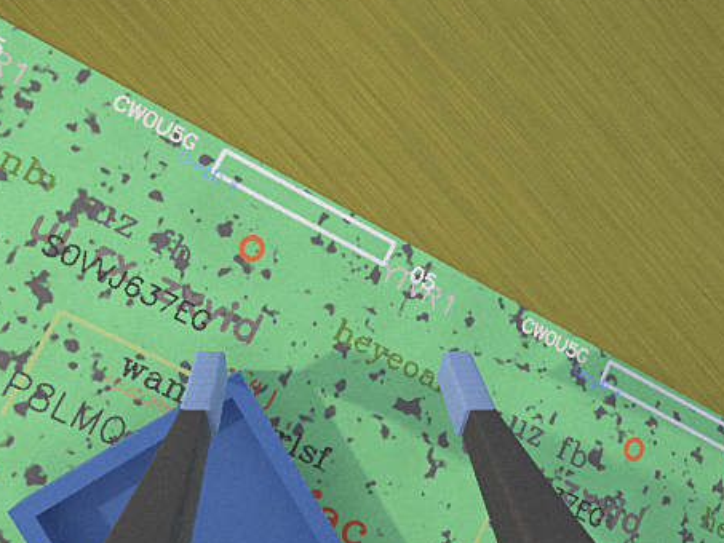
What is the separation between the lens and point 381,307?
16.5 centimetres

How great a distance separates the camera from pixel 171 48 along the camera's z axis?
15.9cm

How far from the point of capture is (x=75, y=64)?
0.485 ft

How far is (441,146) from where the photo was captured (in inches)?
7.14

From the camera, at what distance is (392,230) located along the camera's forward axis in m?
0.172

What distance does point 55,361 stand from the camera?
13.4 cm

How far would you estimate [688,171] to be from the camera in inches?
8.25

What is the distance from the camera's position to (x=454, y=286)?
17.4 cm

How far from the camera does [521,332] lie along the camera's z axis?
0.587ft

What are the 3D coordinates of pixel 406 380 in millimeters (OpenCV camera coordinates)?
(16, 41, 165)
